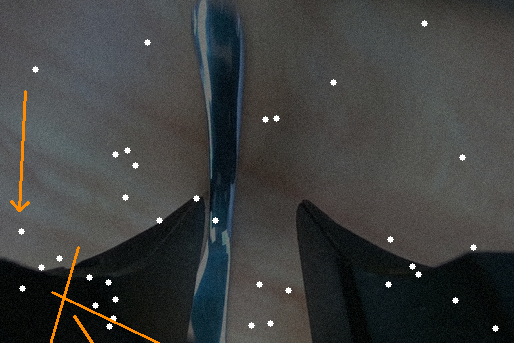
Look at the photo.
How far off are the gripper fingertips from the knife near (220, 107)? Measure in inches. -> Approximately 1.9 inches
